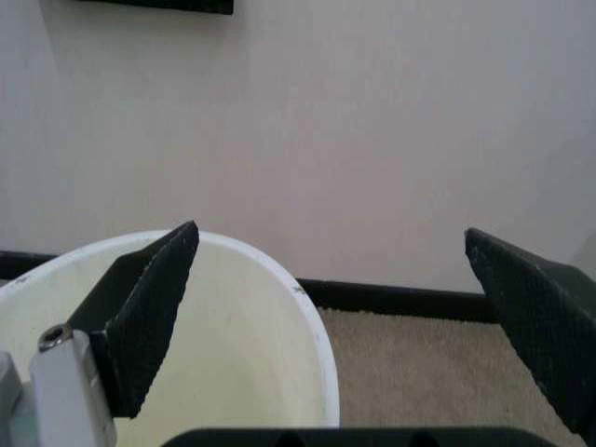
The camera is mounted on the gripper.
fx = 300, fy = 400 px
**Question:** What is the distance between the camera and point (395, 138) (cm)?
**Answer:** 50.1 cm.

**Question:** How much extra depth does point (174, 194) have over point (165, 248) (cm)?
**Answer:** 45.8 cm.

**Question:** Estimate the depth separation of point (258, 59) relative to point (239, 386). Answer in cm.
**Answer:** 15.2 cm.

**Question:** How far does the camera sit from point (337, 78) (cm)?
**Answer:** 47.2 cm.

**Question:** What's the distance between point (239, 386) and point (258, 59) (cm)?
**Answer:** 35.2 cm.

